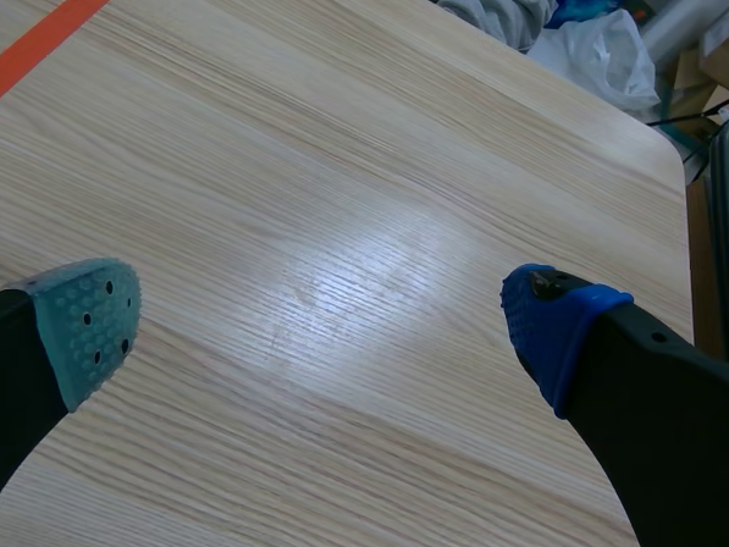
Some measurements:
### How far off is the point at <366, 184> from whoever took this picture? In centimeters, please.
approximately 35.2 cm

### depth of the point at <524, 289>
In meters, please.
approximately 0.105 m

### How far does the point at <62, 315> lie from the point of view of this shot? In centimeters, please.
approximately 8.6 cm

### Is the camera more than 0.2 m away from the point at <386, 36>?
yes

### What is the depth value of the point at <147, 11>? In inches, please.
approximately 13.7 in

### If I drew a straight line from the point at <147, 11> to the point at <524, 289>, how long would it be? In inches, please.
approximately 14.5 in

